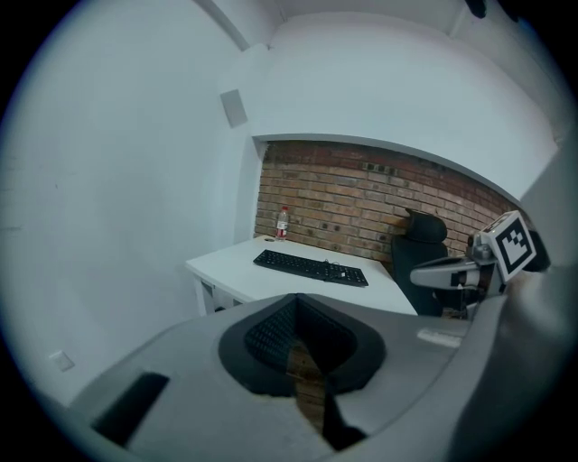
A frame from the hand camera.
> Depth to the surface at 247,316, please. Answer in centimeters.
Depth: 7.1 centimeters.
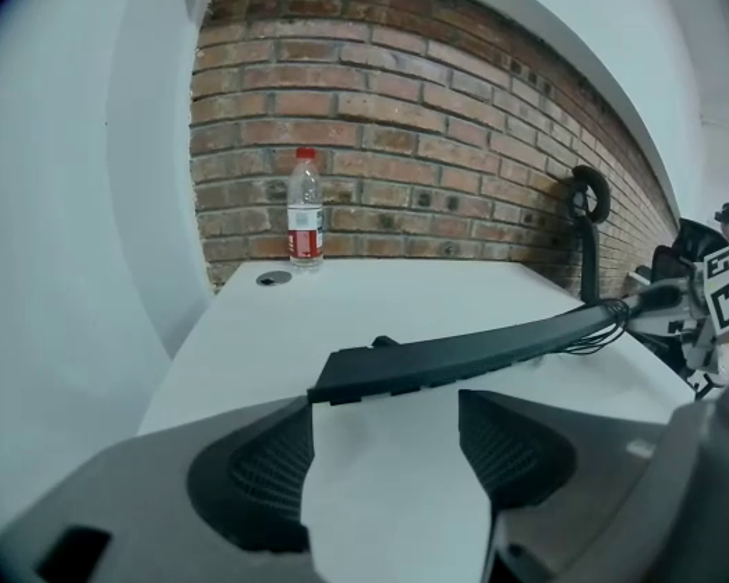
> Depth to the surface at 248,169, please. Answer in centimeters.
Depth: 36.4 centimeters.
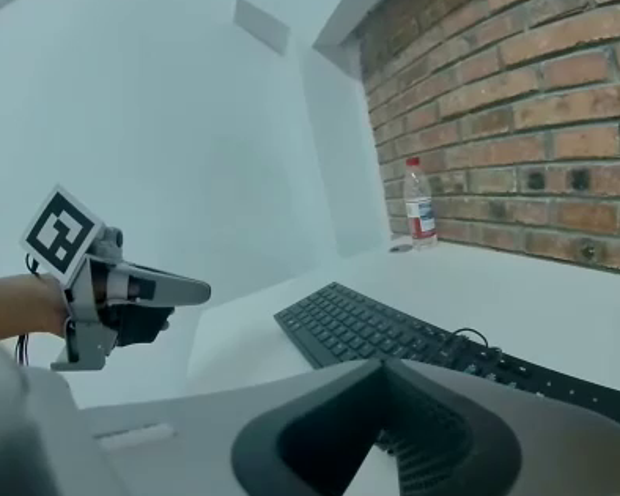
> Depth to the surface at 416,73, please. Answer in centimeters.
Depth: 46.4 centimeters.
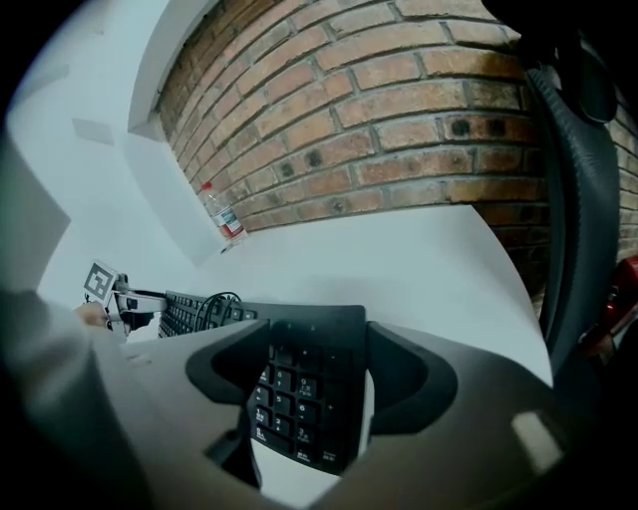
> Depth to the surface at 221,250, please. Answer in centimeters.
Depth: 52.4 centimeters.
